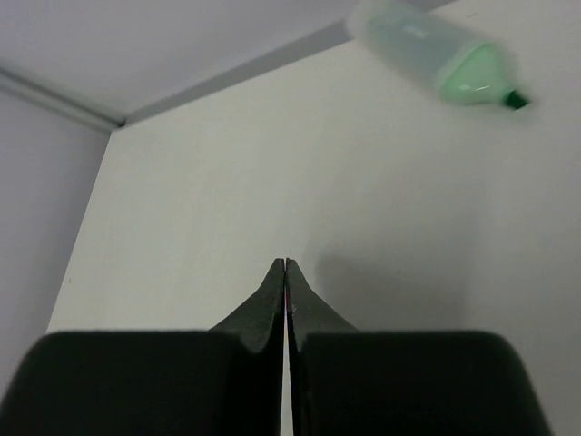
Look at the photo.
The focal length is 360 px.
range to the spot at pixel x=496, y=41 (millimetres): 130
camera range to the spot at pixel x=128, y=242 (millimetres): 326
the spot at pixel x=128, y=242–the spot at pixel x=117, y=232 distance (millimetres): 36
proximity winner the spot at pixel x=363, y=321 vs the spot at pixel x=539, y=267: spot at pixel x=539, y=267
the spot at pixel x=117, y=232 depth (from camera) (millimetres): 353
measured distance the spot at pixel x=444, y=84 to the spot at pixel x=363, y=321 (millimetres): 97
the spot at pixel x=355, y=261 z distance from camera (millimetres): 146
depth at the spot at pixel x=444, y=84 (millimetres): 137
